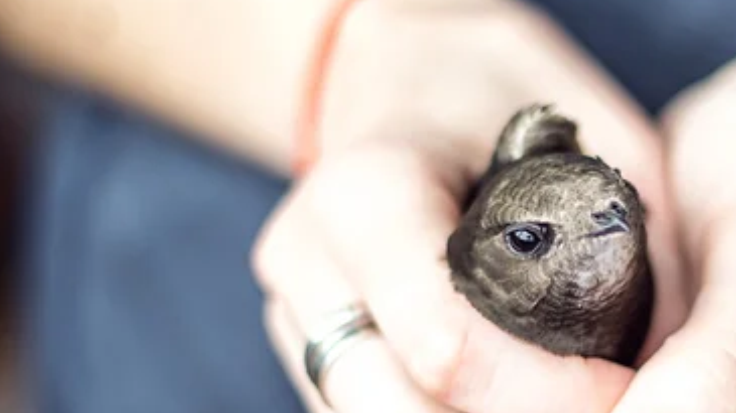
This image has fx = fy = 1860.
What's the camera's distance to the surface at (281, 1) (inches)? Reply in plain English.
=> The surface at (281, 1) sits about 15.3 inches away.
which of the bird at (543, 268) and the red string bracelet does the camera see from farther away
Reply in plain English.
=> Probably the red string bracelet.
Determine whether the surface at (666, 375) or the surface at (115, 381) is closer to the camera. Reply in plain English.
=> The surface at (666, 375), it seems.
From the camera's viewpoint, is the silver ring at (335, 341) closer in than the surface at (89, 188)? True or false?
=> true
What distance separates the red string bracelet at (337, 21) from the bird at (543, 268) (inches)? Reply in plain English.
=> I'd say 3.6 inches.
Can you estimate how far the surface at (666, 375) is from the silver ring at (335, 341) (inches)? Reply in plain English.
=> Roughly 2.4 inches in a straight line.
